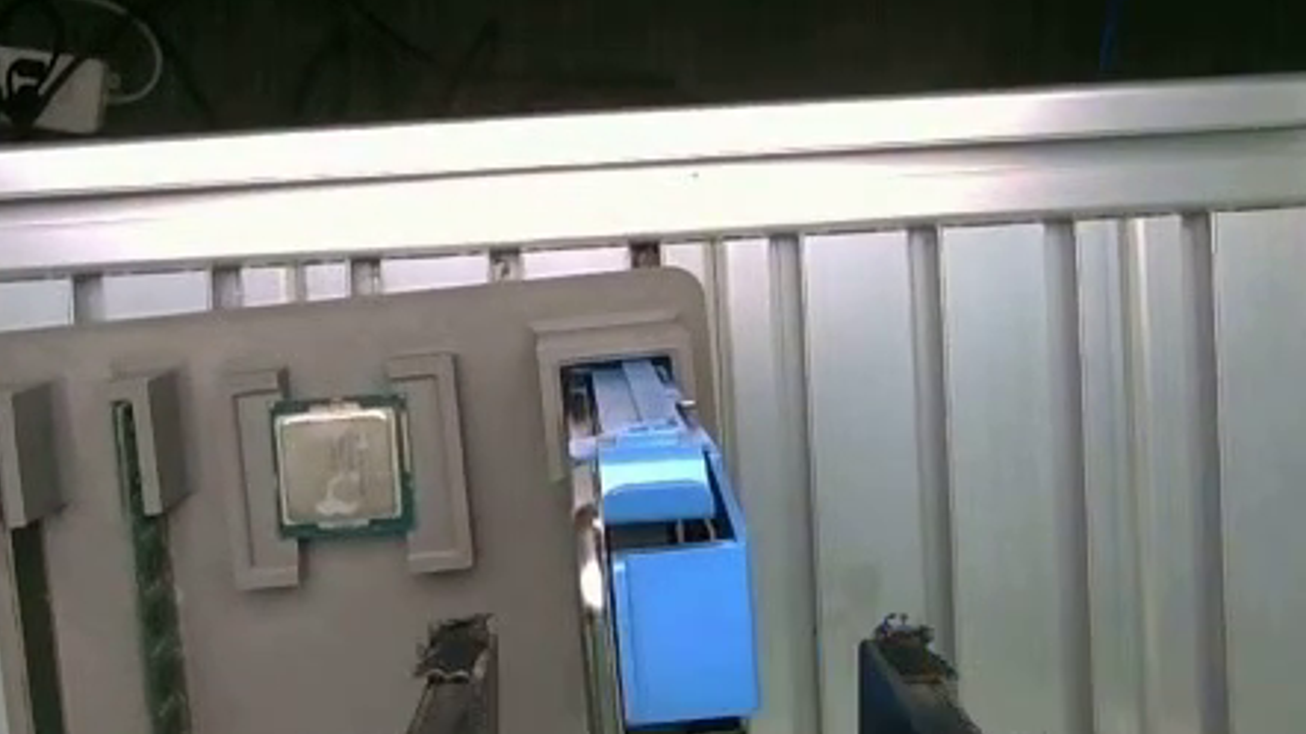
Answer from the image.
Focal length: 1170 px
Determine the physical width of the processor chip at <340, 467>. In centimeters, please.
3.6 cm
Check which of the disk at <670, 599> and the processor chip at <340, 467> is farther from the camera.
the processor chip
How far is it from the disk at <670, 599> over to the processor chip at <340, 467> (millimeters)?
158 mm
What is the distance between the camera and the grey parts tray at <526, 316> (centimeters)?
32.4 cm
